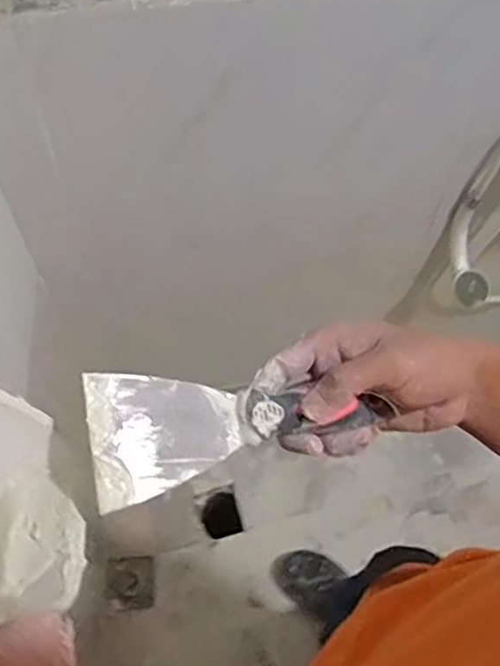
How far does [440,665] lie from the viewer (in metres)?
0.367

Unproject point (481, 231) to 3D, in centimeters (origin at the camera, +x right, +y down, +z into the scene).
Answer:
(43.5, -19.4, 122.3)

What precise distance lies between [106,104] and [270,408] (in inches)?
22.36

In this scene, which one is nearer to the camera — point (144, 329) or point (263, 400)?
point (263, 400)

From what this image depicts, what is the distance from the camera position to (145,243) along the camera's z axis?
1.039 meters

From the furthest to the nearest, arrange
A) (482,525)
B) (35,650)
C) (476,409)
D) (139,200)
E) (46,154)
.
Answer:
(482,525), (139,200), (46,154), (476,409), (35,650)

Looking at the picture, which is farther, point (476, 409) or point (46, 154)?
point (46, 154)

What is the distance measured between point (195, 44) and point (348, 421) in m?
0.530

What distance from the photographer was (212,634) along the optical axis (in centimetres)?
144.3

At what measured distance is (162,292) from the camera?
112.4cm

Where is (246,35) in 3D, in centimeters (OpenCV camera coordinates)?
(-0.4, -36.5, 75.0)

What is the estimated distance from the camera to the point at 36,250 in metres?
0.999

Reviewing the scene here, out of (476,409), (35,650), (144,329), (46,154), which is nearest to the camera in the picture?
(35,650)

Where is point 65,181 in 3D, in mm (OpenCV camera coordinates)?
(-271, -221, 907)

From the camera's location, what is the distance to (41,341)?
3.612 ft

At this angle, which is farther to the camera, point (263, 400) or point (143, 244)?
point (143, 244)

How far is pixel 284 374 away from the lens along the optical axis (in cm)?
42.5

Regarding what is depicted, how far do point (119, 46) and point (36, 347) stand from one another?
22.30 inches

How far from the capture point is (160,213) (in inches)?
39.02

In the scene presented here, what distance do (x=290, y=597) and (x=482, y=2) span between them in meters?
1.194

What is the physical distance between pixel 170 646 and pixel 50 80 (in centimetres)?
117.3

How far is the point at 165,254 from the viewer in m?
1.061

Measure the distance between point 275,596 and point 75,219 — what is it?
932 millimetres
